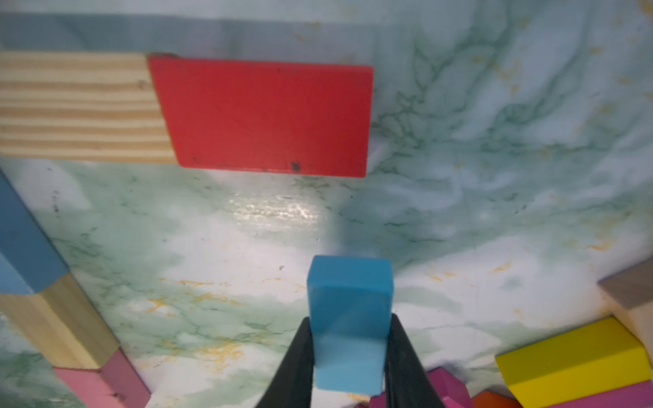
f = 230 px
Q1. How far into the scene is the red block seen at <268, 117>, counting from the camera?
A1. 2.6in.

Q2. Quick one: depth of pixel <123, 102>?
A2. 2.6in.

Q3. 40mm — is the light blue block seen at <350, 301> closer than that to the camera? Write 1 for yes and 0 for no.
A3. 0

